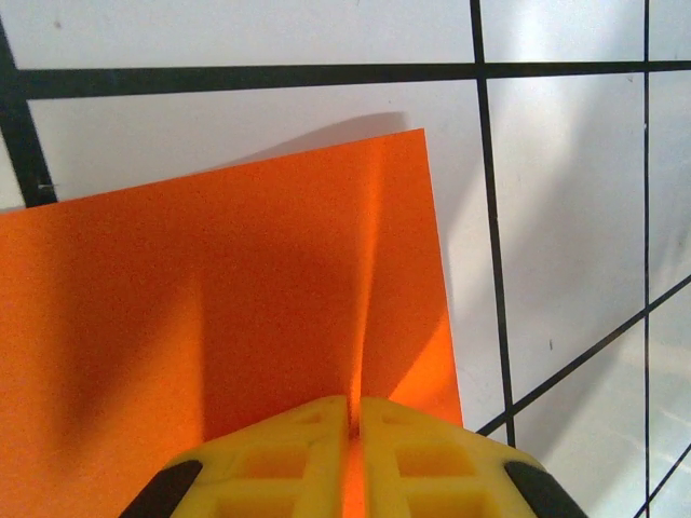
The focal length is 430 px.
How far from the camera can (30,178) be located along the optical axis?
59 mm

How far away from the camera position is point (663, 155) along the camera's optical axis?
179 mm

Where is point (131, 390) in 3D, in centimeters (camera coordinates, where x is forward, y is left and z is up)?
(6.9, 3.4, -2.1)

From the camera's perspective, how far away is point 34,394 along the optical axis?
6.1cm

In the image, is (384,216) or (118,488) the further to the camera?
(384,216)

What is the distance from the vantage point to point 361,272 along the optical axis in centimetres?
9.1

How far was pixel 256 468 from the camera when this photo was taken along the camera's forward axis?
71 mm

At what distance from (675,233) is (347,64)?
18.8 cm

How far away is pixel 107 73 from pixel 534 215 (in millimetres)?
115

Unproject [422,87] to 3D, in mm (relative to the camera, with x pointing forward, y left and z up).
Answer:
(99, -18, 40)

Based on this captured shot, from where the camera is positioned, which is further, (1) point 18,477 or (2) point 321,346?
(2) point 321,346

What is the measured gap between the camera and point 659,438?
0.208 meters

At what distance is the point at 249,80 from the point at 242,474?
6.5 centimetres

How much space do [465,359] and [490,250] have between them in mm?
31

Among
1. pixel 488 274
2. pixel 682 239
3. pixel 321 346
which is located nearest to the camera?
pixel 321 346

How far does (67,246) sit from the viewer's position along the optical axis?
6.2cm

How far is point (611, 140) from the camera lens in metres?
0.152

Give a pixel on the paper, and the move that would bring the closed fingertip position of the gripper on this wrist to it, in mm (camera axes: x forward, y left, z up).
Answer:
(216,301), offset (-19, 24, 27)
